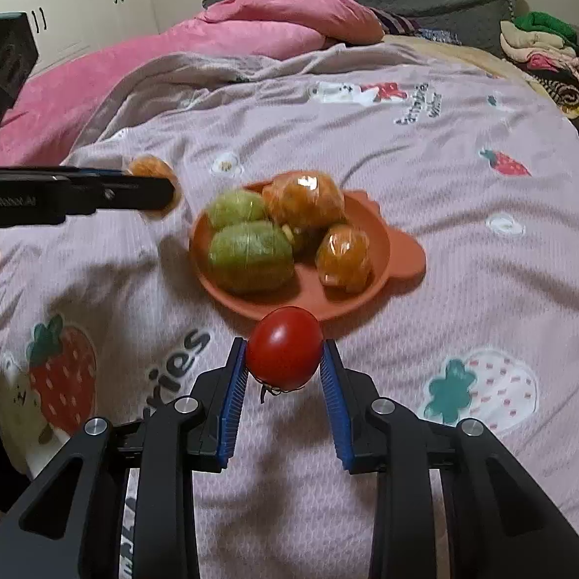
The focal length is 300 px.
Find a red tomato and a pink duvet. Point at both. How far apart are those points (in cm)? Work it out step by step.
Red tomato: at (285, 346), depth: about 10.4 cm
Pink duvet: at (221, 37), depth: about 46.9 cm
Difference in the image plane: about 52.2 cm
Depth difference = 46.9 - 10.4 = 36.5 cm
Distance = sqrt(difference in the image plane^2 + depth difference^2) = sqrt(52.2^2 + 36.5^2) = 63.7 cm
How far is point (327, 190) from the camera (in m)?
0.188
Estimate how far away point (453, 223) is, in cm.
20.5
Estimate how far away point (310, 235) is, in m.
0.204
